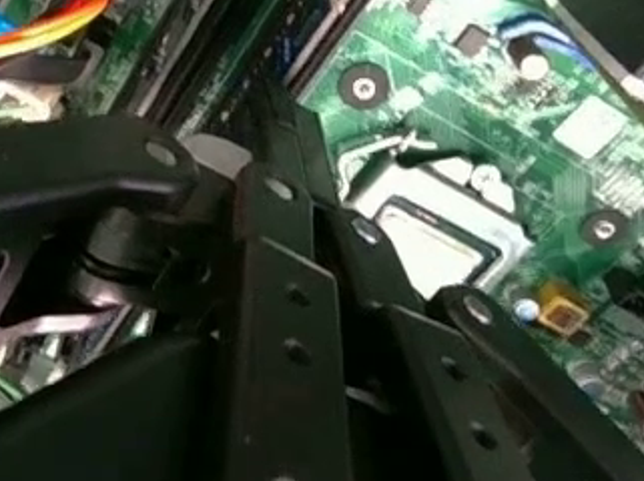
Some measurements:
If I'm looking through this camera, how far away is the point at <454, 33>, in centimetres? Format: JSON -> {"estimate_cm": 18.0}
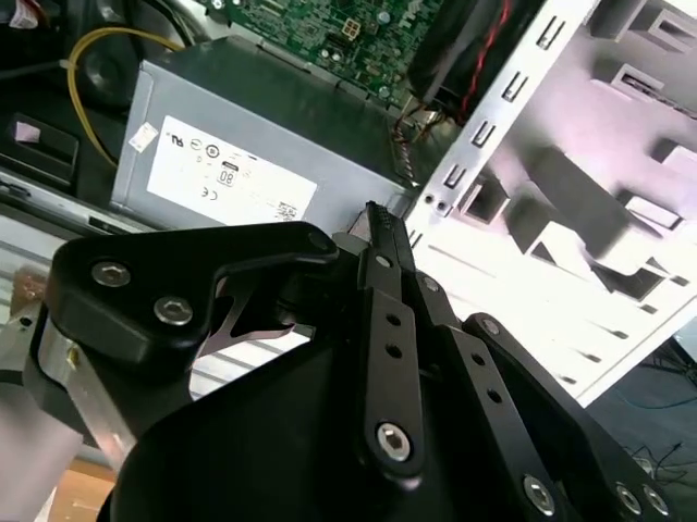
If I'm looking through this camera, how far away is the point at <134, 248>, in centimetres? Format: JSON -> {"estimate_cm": 8.5}
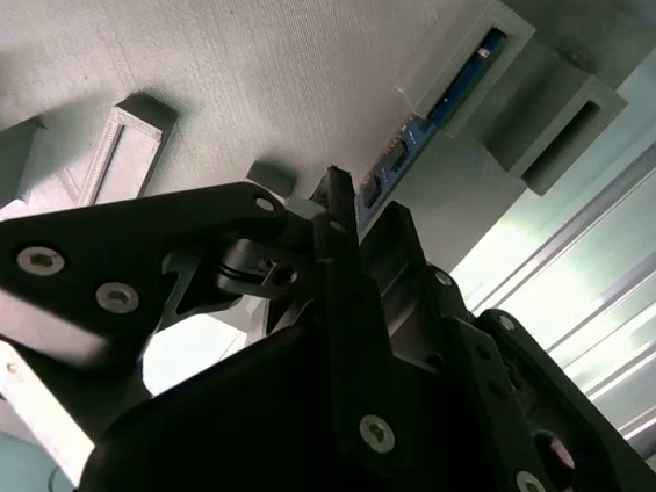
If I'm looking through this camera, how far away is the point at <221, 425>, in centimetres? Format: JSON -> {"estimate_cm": 6.5}
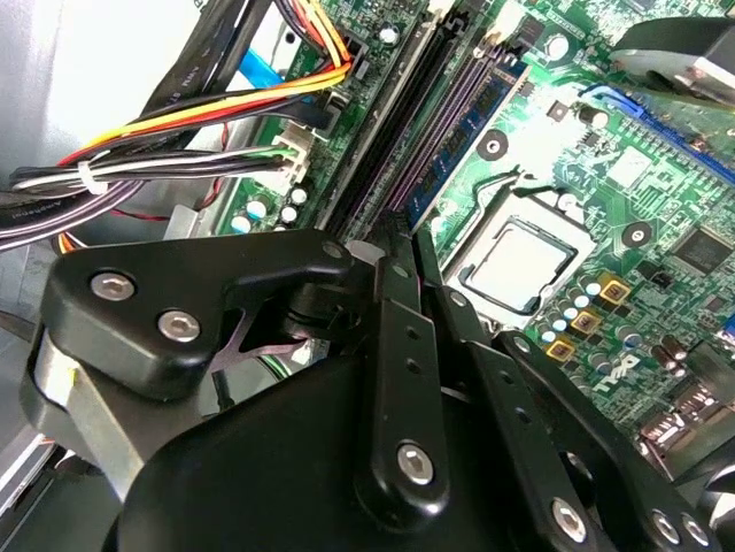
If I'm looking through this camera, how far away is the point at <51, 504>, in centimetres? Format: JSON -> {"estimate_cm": 20.1}
